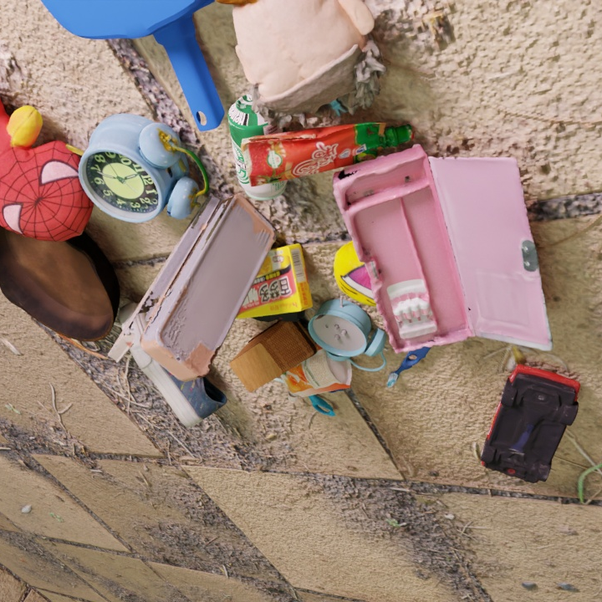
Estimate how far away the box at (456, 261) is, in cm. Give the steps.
Endpoints: (336, 174), (550, 349)
True size ≈ 26.8 cm
Size in the image = √((550 - 336)² + (349 - 174)²) = 276 px
Focal length ≈ 770 px
Distance = focal length · true size / size in the image = 770 · 26.8 / 276 = 74.8 cm
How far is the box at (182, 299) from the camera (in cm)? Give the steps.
Endpoints: (242, 196), (158, 364)
True size ≈ 20.1 cm
Size in the image = √((242 - 158)² + (364 - 196)²) = 188 px
Distance = focal length · true size / size in the image = 770 · 20.1 / 188 = 82.3 cm
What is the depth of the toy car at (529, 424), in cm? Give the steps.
Endpoints: (550, 371), (513, 476)
True size ≈ 13.3 cm
Size in the image = √((550 - 513)² + (476 - 371)²) = 111 px
Distance = focal length · true size / size in the image = 770 · 13.3 / 111 = 92.3 cm
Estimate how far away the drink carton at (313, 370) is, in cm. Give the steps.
Endpoints: (274, 379), (350, 364)
True size ≈ 10.4 cm
Size in the image = √((350 - 274)² + (379 - 364)²) = 77 px
Distance = focal length · true size / size in the image = 770 · 10.4 / 77 = 104.0 cm
